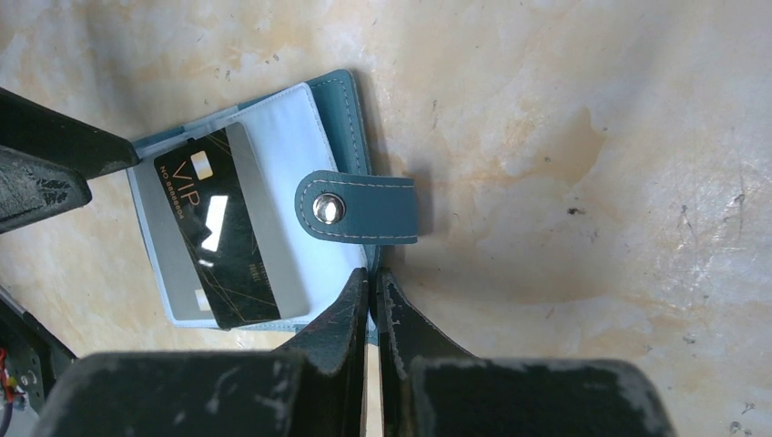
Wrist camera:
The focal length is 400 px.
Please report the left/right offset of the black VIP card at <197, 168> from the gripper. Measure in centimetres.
Left: 7.7cm
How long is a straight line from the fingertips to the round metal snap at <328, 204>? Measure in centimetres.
About 4.3cm
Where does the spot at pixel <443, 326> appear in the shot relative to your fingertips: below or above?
Below
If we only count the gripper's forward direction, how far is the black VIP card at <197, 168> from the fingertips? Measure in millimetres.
About 45mm
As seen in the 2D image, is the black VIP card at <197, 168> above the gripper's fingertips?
Yes
